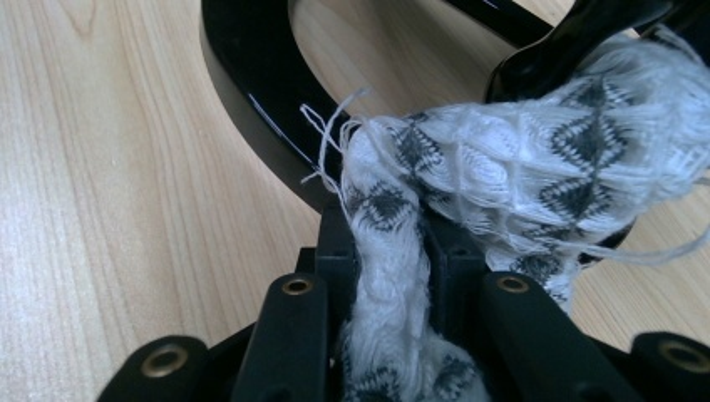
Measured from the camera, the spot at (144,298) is 4 inches away.
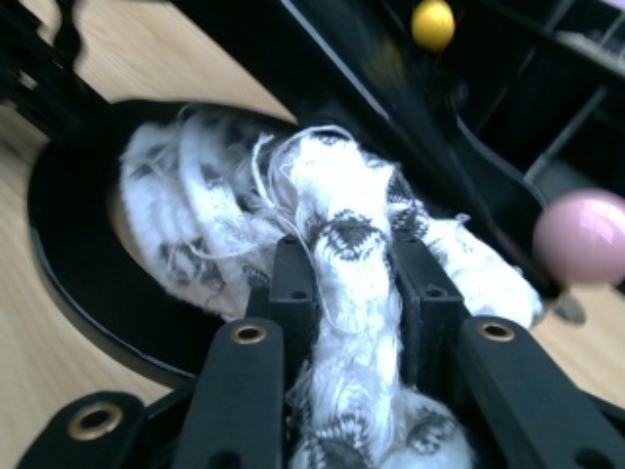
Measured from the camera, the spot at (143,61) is 15 inches away.
